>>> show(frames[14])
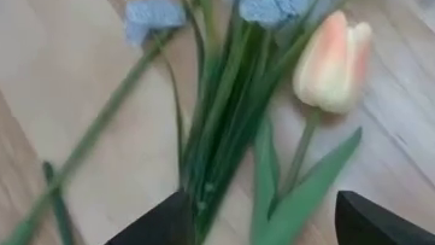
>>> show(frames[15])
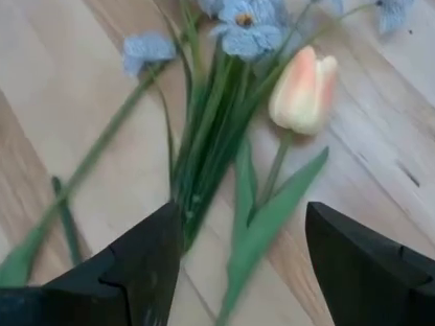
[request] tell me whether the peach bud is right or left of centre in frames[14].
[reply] right
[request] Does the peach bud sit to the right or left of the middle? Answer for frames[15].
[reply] right
